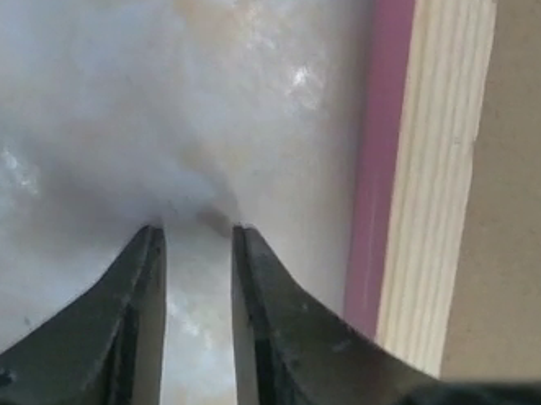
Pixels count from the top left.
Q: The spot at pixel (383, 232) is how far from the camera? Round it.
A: It's 16 centimetres away.
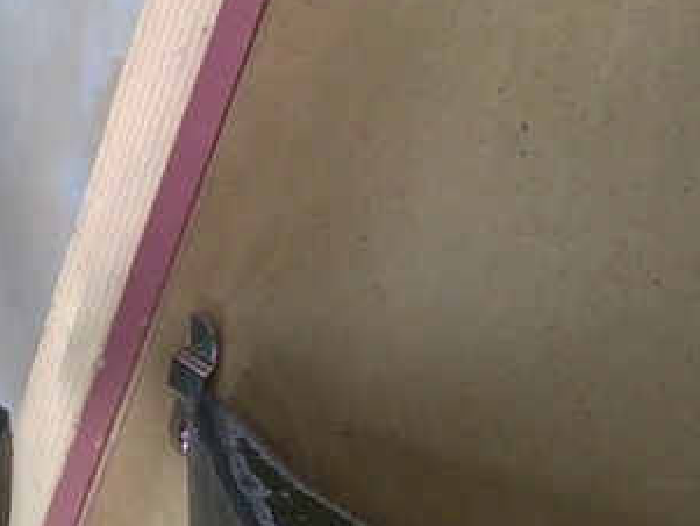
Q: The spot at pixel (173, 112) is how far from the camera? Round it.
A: It's 14 centimetres away.
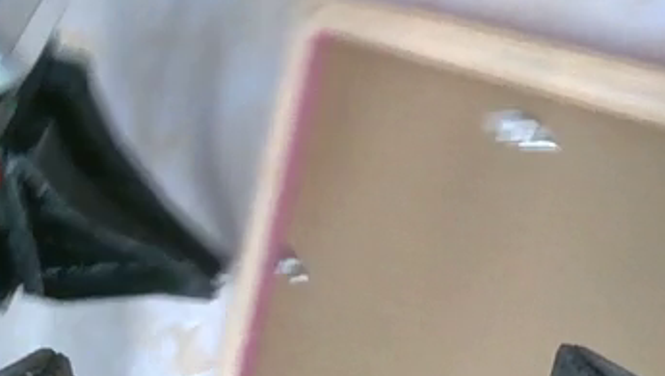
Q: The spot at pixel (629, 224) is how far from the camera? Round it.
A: It's 26 centimetres away.
